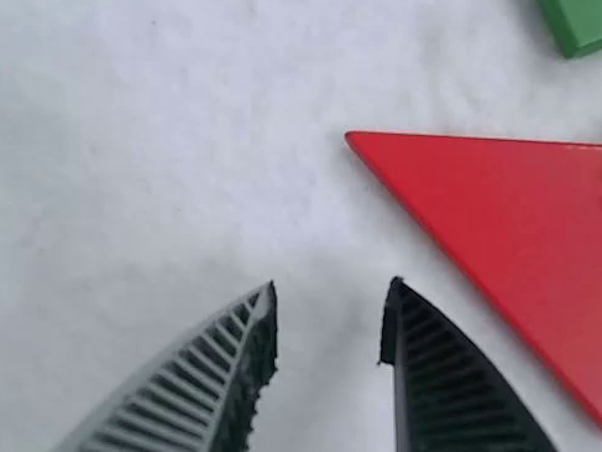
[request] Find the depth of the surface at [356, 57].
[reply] approx. 14.1 cm
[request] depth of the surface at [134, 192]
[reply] approx. 14.7 cm
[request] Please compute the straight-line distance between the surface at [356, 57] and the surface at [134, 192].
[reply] approx. 6.8 cm
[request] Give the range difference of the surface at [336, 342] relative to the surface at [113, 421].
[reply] approx. 4.7 cm
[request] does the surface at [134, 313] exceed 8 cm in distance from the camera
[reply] yes
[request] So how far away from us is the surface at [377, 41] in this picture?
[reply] approx. 14.1 cm
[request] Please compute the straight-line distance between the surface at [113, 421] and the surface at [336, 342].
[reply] approx. 6.0 cm
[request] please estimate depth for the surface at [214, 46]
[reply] approx. 14.8 cm
